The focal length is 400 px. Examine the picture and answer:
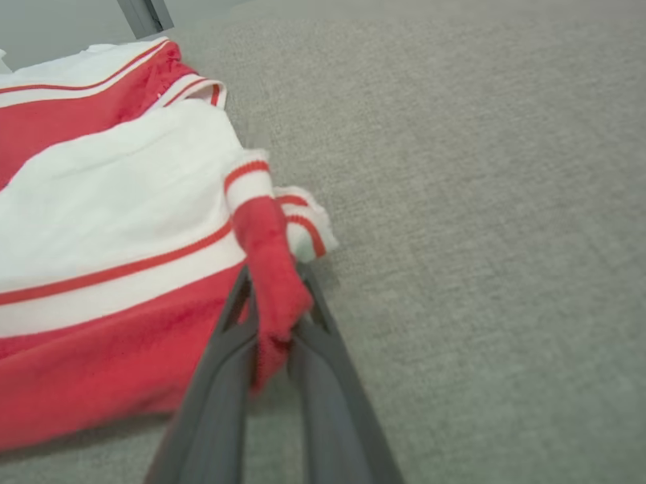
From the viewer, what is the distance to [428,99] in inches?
6.74

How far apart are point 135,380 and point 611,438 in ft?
0.375

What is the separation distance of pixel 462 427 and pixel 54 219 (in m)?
0.156

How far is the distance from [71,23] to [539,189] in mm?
680

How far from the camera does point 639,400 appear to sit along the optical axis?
3.56 inches

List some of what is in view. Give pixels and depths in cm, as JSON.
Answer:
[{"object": "garment", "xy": [33, 224], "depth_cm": 14.4}]

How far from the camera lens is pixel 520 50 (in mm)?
185

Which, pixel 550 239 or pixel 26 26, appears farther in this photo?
pixel 26 26

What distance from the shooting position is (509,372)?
0.323 feet

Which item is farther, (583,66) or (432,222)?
(583,66)

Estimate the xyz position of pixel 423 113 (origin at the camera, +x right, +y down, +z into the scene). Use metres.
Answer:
(0.040, -0.052, 0.165)

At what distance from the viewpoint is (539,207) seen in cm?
12.6

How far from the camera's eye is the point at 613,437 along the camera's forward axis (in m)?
0.087

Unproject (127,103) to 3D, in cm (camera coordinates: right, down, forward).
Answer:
(-10.5, -7.5, 20.3)

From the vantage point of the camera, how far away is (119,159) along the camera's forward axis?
16.3 centimetres

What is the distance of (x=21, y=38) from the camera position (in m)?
0.542

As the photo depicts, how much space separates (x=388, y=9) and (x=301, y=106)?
0.107 m

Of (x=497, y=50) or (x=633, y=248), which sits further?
(x=497, y=50)
